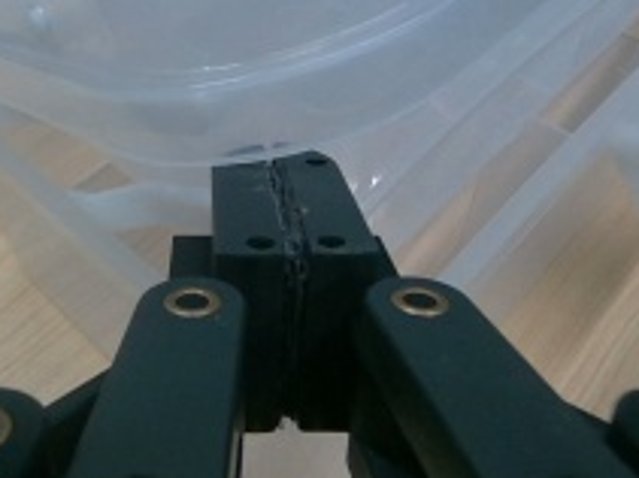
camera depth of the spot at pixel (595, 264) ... 27 cm
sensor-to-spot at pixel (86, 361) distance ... 23 cm
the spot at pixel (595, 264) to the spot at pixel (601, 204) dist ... 3 cm
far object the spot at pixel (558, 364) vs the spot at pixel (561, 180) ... the spot at pixel (558, 364)
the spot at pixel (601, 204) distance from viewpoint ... 29 cm
